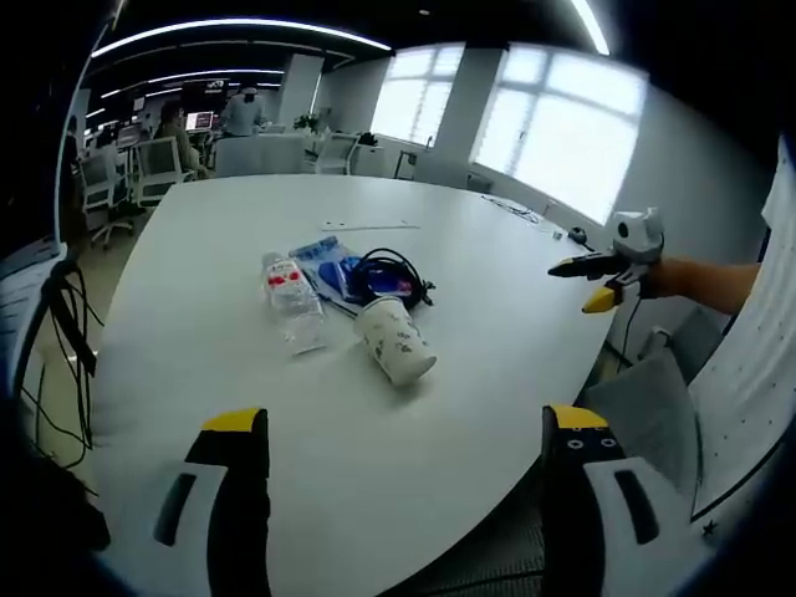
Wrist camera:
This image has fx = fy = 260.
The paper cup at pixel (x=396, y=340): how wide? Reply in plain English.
A gripper closing on the paper cup at pixel (x=396, y=340) needs an opening of about 5.8 cm.

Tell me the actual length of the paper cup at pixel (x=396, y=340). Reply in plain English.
Taking its longest dimension, the paper cup at pixel (x=396, y=340) measures about 9.7 cm.

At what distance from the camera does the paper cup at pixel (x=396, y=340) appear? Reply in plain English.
The depth at the paper cup at pixel (x=396, y=340) is 26.6 cm.

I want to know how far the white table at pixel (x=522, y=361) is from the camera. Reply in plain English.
The distance from the camera to the white table at pixel (x=522, y=361) is 37.3 cm.

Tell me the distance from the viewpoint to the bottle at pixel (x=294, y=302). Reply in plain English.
The distance between the lens and the bottle at pixel (x=294, y=302) is 28.4 cm.

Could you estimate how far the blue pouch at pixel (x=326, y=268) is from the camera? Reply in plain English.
In this image, the depth of the blue pouch at pixel (x=326, y=268) is roughly 41.8 cm.

